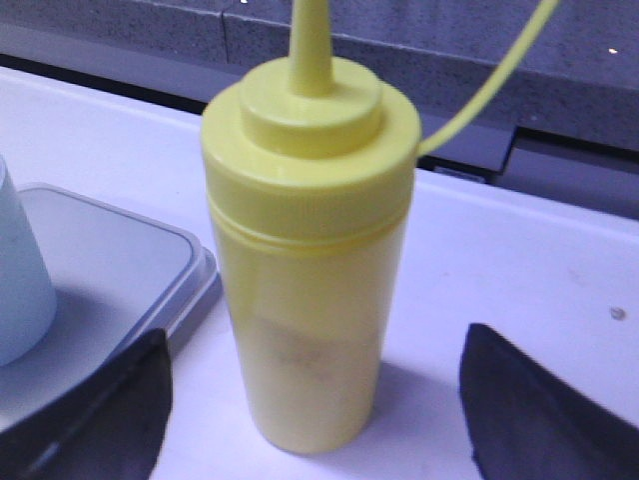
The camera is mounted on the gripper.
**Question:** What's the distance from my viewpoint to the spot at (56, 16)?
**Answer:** 17.2 in

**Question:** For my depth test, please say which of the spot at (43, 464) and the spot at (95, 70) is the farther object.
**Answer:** the spot at (95, 70)

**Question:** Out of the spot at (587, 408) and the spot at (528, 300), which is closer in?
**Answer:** the spot at (587, 408)

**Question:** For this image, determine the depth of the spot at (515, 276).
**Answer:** 12.3 in

